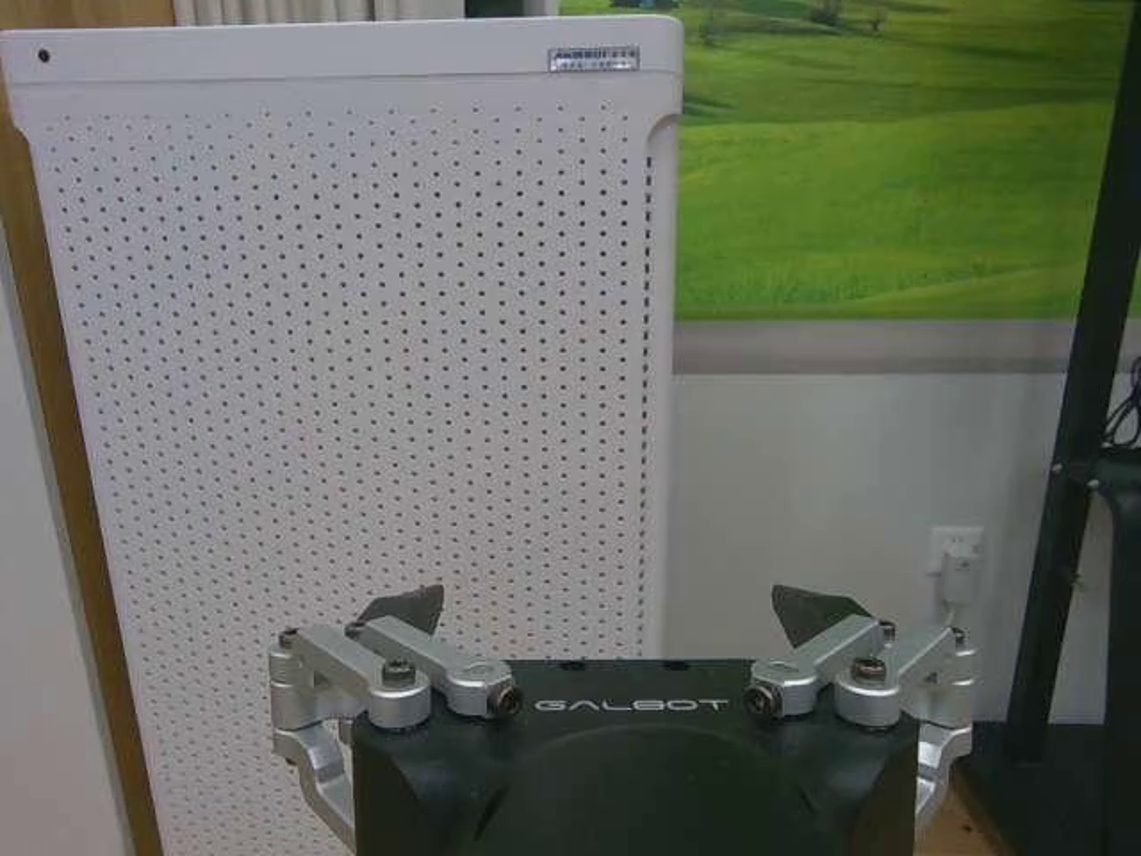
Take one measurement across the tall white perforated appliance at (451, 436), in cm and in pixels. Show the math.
True span ≈ 53.3 cm
Edge pixels: (87, 445), (666, 431)
Span in the image = √((666 − 87)² + (445 − 431)²) = 579 px
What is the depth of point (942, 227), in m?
1.03
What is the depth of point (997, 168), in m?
1.00
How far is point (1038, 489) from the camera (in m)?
1.12
